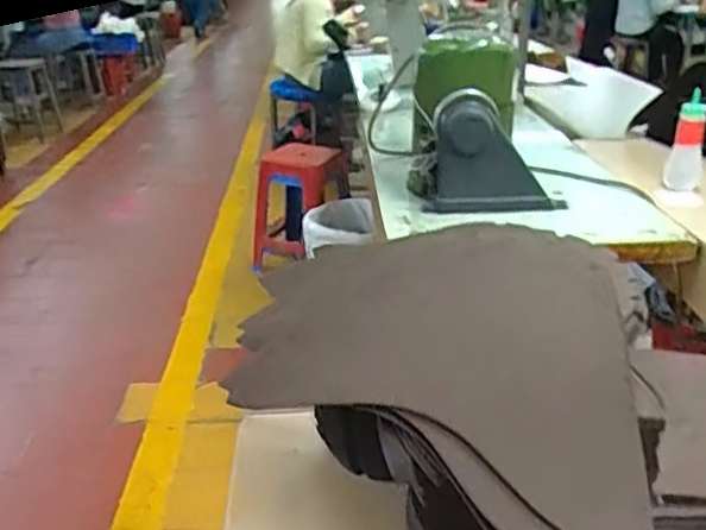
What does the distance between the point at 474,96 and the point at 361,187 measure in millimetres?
1497

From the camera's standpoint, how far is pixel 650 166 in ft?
5.359

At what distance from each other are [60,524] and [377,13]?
1641 millimetres

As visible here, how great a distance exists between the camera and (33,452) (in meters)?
1.753

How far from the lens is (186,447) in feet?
5.735

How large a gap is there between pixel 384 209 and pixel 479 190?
17.7 centimetres

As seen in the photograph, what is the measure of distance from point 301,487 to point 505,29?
183.3 centimetres

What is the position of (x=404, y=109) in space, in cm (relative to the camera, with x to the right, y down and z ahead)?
(13.0, -39.1, 178.2)

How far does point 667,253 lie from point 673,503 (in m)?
0.712

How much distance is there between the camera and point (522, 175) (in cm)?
125.2

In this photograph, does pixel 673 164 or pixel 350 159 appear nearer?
pixel 673 164

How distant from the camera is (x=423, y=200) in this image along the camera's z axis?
4.305 ft

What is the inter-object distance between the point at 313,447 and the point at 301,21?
86.54 inches

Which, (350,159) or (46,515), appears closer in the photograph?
(46,515)

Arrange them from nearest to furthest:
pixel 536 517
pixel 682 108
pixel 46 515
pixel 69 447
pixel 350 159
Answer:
pixel 536 517
pixel 682 108
pixel 46 515
pixel 69 447
pixel 350 159

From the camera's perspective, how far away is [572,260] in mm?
528

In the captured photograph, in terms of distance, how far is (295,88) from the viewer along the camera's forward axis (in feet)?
8.584

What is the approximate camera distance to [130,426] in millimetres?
1807

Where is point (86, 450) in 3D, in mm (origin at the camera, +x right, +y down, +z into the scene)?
(-659, 460, 1746)

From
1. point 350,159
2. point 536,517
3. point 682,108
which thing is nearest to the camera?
point 536,517

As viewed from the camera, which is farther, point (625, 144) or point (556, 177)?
point (625, 144)

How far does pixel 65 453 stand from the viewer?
67.77 inches

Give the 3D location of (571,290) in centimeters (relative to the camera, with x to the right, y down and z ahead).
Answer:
(14.9, 1.8, 48.4)
